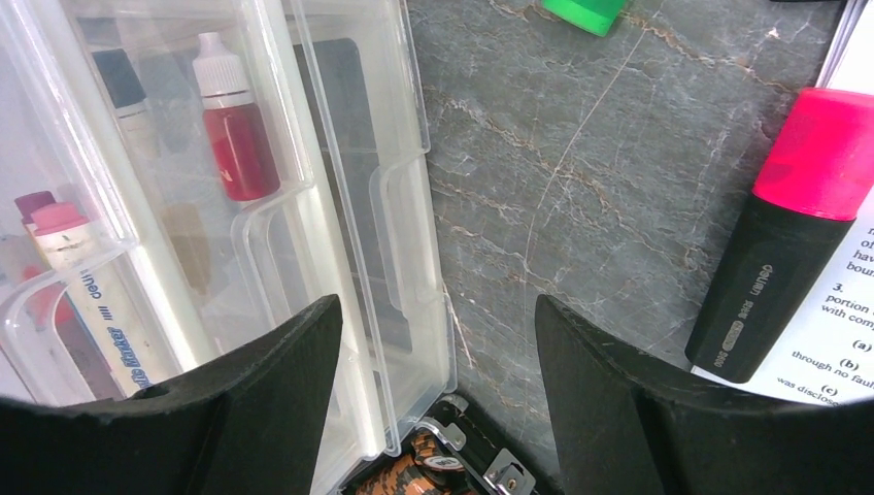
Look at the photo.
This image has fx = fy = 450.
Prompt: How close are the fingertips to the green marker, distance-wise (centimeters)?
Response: 10.9 cm

